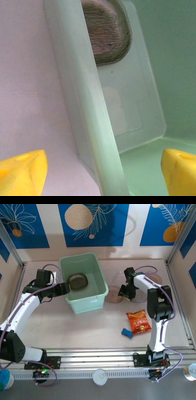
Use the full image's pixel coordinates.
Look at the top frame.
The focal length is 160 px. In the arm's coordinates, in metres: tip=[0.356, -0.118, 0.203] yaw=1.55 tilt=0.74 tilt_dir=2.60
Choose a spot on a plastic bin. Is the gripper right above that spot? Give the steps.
Plastic bin: pixel (76, 90)
Where the gripper would land: (104, 157)
Offset right in the image ≈ -0.017 m
Offset up in the image ≈ 0.039 m
Image right, in the arm's axes = (cos(yaw), sin(yaw)) = (cos(1.55), sin(1.55)) = (0.021, 1.000)
Image up, in the arm's axes = (-sin(yaw), cos(yaw)) = (-1.000, 0.021)
Move = offset right × image right + offset up × image up = -0.017 × (0.021, 1.000) + 0.039 × (-1.000, 0.021) = (-0.039, -0.016) m
Target = tip + move = (0.356, -0.118) + (-0.039, -0.016) = (0.317, -0.134) m
Distance to move = √((-0.039)² + (-0.016)²) = 0.042 m
Lined up (within 0.02 m)? 0.042 ≥ 0.02, so no
